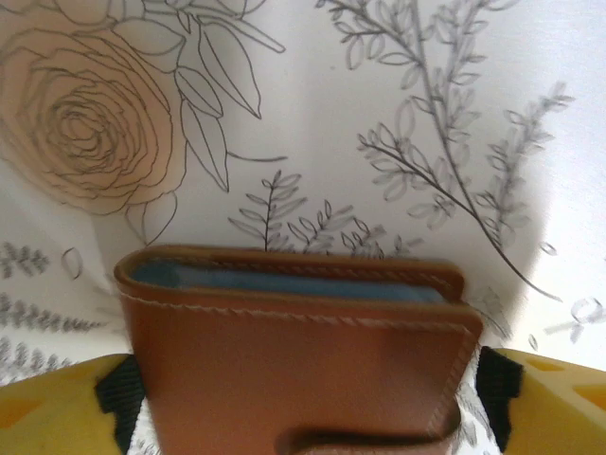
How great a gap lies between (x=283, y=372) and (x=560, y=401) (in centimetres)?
5.1

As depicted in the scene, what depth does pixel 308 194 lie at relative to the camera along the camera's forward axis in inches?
3.12

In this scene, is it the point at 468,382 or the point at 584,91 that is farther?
the point at 468,382

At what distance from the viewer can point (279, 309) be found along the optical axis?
0.232 feet

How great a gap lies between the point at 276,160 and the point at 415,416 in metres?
0.065

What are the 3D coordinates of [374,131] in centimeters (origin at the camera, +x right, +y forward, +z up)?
(1.3, 7.2, 1.9)

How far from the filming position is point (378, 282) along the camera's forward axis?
3.33 inches

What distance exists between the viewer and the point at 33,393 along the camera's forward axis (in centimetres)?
7.0

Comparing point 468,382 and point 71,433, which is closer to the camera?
point 71,433

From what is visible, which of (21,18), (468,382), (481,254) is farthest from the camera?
(468,382)

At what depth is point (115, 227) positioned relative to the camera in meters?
0.085

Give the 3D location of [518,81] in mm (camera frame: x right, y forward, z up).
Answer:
(39, 67, 26)

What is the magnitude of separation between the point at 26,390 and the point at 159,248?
0.120ft

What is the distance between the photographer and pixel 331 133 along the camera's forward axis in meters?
0.073

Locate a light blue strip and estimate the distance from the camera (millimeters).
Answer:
[284, 282], 84 millimeters

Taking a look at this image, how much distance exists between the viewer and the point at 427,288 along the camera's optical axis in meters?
0.085

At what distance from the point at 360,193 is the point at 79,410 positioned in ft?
0.223

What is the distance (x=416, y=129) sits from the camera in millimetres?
72
